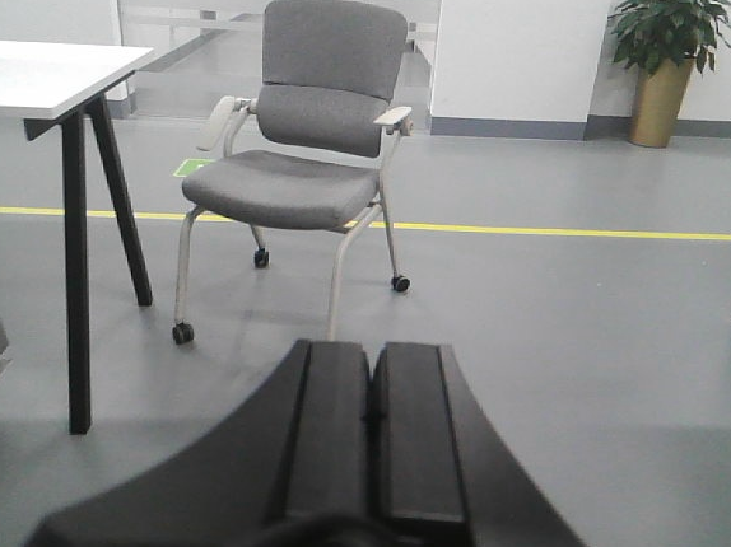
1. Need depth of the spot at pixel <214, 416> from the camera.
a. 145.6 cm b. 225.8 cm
a
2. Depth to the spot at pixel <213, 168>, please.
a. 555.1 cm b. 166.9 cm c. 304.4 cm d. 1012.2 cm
b
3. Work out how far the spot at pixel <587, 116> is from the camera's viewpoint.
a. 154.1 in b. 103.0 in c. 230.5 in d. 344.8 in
a
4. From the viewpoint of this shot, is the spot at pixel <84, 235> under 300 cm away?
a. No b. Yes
b
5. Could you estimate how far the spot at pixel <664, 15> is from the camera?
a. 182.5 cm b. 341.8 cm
b
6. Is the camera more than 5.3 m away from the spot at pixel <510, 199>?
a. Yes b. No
b
